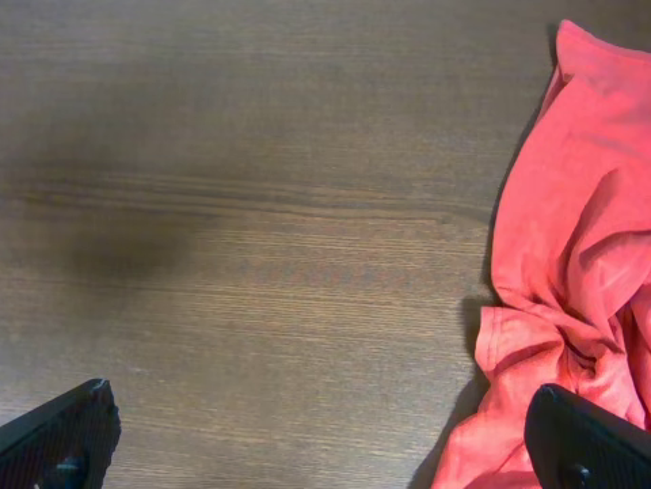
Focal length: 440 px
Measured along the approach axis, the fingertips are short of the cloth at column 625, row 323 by 19.6 centimeters.
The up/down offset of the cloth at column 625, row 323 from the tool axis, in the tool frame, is 11.5 centimeters down.
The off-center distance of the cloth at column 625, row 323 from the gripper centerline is 22.2 centimeters right.
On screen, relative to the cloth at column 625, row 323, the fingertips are lower.
